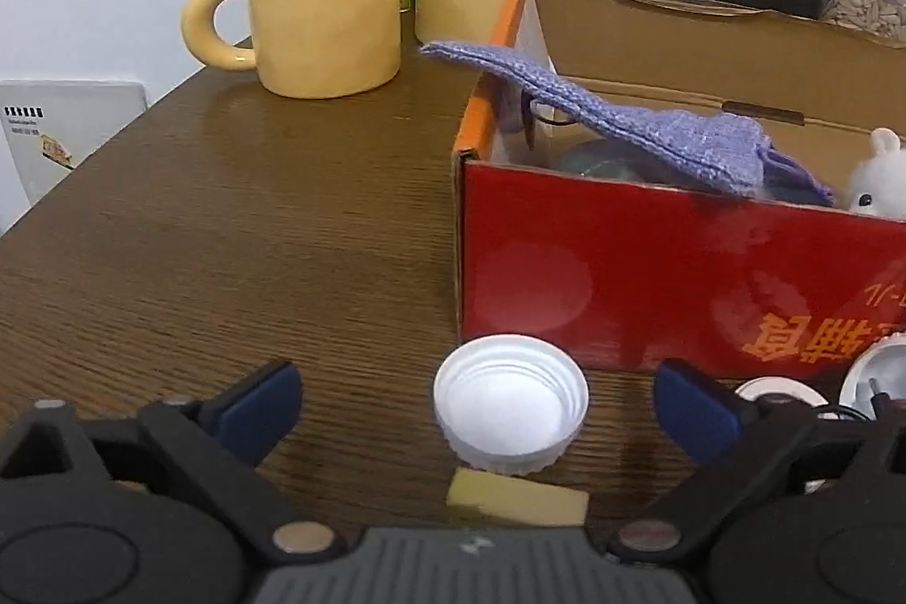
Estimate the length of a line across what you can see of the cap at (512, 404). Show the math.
Real span ≈ 4.0 cm
Opposite edges: (434, 404), (587, 404)
Span in pixels = 587 - 434 = 153 px
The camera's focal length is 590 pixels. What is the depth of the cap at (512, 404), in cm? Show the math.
Depth = focal length · real span / span in pixels = 590 · 4.0 / 153 = 15.4 cm
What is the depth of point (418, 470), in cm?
15.0
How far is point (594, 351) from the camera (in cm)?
17.2
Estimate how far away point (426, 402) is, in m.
0.169
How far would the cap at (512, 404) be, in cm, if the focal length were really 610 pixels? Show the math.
Depth = focal length · real span / span in pixels = 610 · 4.0 / 153 = 15.9 cm
